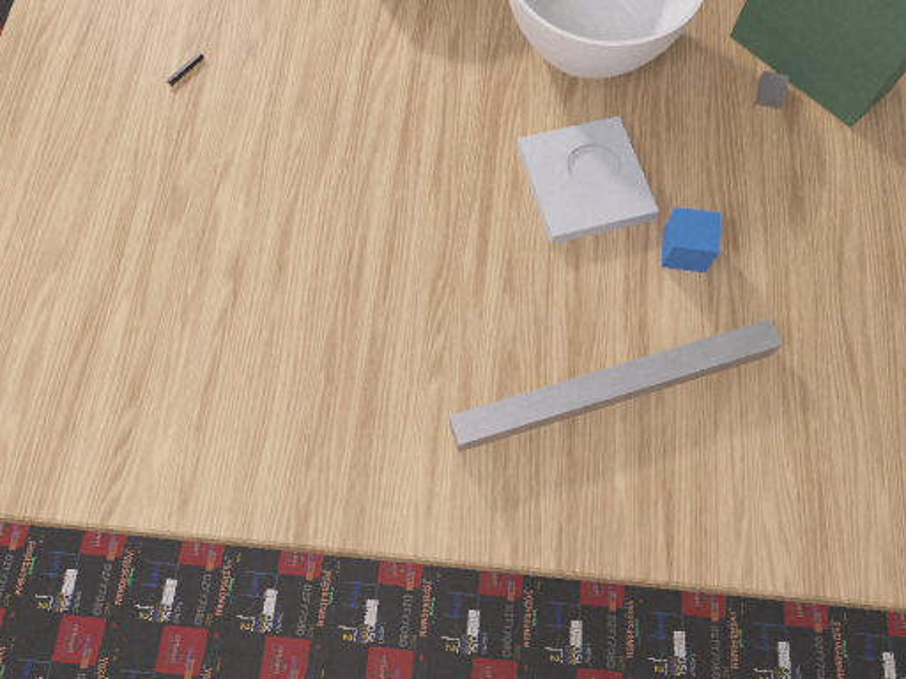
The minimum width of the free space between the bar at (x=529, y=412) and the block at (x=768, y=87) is 7 in.
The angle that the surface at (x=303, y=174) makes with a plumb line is 90°.
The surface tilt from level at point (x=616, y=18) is 0°.
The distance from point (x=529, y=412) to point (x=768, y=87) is 11 in.
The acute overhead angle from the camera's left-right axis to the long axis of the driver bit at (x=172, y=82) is 52°.
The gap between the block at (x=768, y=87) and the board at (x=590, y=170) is 4 in.
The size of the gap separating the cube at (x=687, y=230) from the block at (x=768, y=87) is 4 in.
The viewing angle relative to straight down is 21°.
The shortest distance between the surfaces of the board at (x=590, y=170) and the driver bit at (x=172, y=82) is 9 in.
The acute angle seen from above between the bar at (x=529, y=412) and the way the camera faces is 71°.
